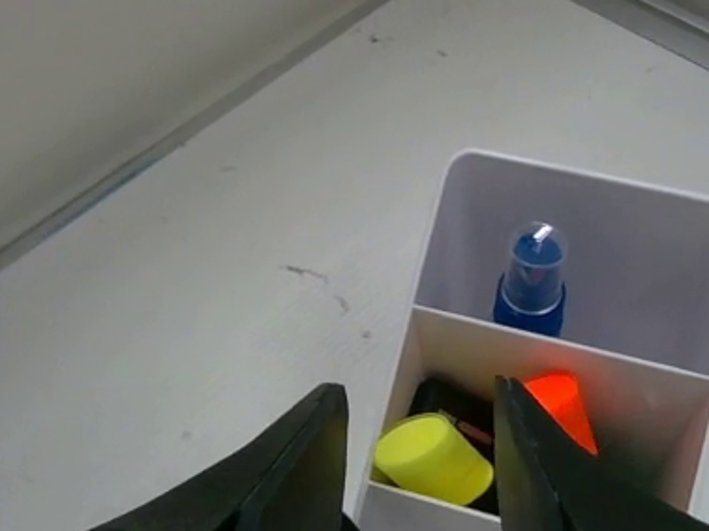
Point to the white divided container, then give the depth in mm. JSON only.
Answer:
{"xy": [666, 267], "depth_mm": 227}

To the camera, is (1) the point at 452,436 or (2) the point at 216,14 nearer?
(1) the point at 452,436

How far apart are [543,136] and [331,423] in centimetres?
32.3

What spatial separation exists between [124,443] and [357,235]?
0.150m

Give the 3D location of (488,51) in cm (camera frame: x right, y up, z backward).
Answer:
(8.3, 13.2, -45.9)

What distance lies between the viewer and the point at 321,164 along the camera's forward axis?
0.424 meters

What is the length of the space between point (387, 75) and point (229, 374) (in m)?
0.211

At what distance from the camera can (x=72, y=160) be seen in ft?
1.434

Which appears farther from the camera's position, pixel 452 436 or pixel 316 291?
pixel 316 291

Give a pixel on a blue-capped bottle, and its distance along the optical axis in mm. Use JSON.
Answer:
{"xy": [529, 278], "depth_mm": 214}

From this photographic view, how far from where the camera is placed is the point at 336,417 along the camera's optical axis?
0.132m

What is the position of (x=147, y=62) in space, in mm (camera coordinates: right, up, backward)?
(-115, 113, -436)

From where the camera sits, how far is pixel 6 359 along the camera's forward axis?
377mm

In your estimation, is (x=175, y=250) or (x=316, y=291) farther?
(x=175, y=250)

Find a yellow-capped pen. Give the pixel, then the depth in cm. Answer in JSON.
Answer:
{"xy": [434, 462], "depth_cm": 21.3}

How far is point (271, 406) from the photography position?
1.124ft

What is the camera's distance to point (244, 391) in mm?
349

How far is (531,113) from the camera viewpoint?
16.75 inches

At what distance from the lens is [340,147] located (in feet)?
1.406

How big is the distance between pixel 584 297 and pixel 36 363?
265 millimetres

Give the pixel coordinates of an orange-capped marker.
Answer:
(559,404)
